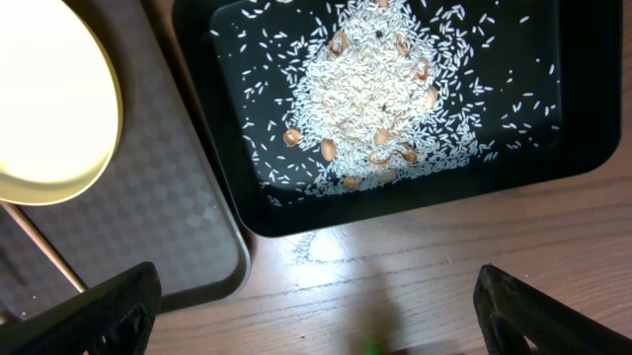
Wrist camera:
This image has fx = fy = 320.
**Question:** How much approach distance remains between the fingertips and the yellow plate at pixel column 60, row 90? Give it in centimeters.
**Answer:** ~19.7 centimetres

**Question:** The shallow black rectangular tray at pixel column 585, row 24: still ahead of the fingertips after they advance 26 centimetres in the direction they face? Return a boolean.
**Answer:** false

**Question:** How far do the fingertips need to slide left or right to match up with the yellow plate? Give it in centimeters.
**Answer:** left: 21.2 centimetres

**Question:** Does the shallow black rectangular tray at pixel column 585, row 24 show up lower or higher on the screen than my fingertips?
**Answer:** higher

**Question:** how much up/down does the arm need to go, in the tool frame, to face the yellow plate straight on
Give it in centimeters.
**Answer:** up: 2.6 centimetres

